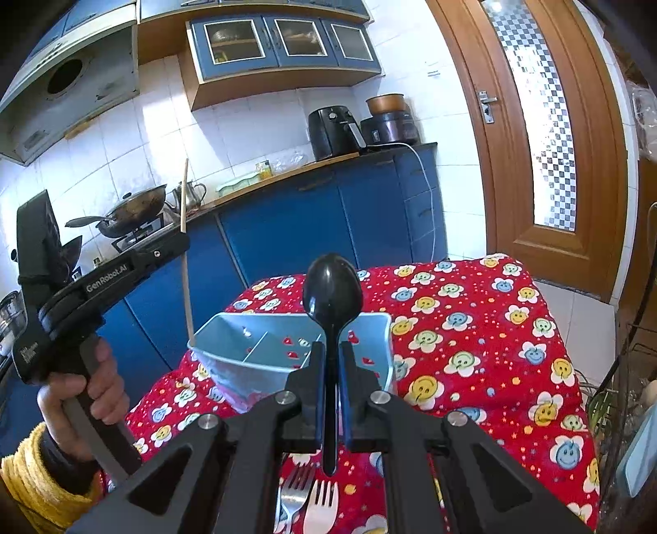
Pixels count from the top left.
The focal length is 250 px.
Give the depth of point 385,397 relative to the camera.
about 0.079 m
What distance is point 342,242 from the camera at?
about 1.008 m
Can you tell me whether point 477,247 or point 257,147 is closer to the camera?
point 257,147
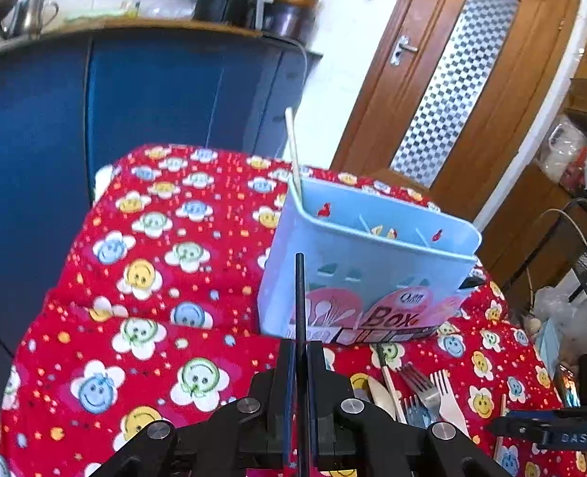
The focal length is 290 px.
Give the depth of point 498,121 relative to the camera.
about 1.130 m
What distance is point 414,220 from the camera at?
about 0.245 m
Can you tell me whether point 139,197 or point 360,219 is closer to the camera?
point 360,219
